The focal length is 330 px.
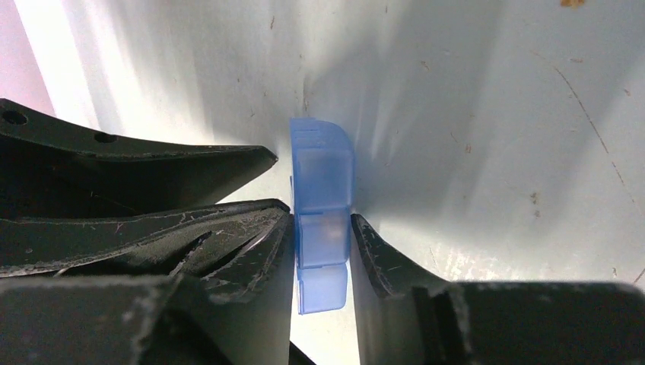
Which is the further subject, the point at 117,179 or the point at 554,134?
the point at 117,179

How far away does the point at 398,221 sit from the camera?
14.0 centimetres

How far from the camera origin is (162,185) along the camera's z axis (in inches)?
6.64

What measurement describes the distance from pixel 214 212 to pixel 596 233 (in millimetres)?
135

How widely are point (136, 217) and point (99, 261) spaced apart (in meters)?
0.022

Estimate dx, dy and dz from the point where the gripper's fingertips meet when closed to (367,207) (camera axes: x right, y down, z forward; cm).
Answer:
(2.0, -0.6, -0.1)

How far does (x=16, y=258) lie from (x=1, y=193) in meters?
0.042

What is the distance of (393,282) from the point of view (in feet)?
0.243

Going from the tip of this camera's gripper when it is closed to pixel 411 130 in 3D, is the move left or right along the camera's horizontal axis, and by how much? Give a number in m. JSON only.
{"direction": "right", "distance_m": 0.032}

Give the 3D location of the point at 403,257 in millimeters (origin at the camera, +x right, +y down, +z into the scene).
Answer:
(23, 21, 95)

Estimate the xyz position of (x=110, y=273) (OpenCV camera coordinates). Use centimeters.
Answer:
(-9.2, 3.8, 13.9)

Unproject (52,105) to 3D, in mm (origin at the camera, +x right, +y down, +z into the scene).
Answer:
(-459, -132, 545)

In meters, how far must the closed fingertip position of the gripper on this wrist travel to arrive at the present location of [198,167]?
0.071

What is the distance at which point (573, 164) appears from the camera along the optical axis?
9.1 centimetres

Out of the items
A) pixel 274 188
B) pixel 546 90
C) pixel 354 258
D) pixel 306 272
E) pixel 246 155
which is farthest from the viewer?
pixel 274 188

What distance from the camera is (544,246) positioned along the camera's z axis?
104 mm

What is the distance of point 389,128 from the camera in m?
0.126

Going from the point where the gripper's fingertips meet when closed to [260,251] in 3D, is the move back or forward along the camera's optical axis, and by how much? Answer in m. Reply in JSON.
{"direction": "back", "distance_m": 0.051}

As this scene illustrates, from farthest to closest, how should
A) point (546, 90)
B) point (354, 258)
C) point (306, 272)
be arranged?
point (306, 272)
point (354, 258)
point (546, 90)

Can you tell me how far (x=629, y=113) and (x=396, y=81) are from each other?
0.065 meters

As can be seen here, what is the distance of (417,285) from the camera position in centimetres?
7.2

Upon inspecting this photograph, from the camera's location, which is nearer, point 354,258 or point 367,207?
point 354,258

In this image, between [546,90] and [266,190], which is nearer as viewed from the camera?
[546,90]

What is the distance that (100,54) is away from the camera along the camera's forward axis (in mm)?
302

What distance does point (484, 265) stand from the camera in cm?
12.0

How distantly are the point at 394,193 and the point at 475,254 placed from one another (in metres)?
0.038

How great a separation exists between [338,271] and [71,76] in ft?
1.413
